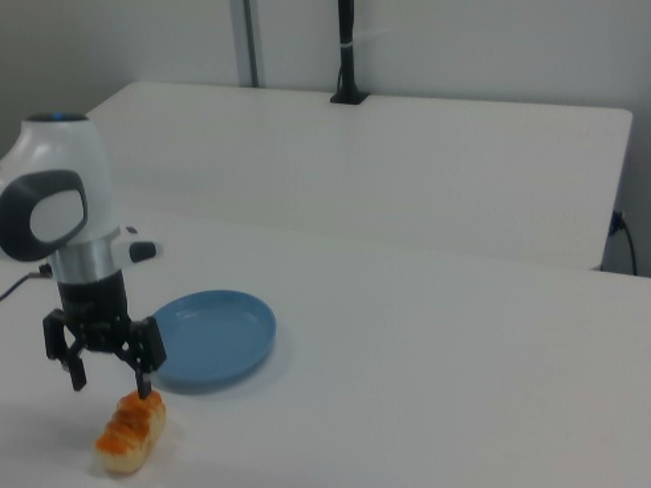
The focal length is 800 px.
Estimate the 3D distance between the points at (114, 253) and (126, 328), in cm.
9.6
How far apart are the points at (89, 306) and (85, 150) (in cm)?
17.9
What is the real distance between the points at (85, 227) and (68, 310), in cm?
11.1
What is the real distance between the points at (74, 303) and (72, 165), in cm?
16.5
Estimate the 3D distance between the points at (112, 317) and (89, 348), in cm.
6.7
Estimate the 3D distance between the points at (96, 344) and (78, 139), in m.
0.26
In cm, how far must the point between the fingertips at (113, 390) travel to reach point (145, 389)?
5.2
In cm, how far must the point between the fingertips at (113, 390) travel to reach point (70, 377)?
5.6
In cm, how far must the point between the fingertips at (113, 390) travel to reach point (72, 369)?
5.7
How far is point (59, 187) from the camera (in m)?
0.80
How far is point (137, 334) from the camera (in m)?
0.93
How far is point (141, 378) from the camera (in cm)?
95.6
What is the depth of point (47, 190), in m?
0.79
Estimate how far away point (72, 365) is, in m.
0.99
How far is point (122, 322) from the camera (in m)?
0.93
